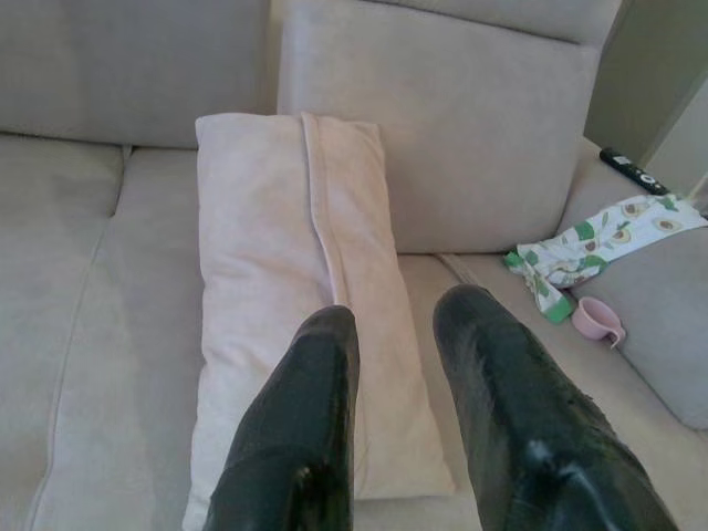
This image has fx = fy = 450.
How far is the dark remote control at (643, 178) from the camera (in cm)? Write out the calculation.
True span ≈ 16.1 cm
Edge pixels: (602, 150), (666, 194)
Span in the image = √((666 - 602)² + (194 - 150)²) = 78 px
Distance = focal length × true span / span in the image = 450 × 16.1 / 78 = 92.9 cm
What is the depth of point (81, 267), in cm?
64.6
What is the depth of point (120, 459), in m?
0.46
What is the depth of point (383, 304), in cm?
52.9
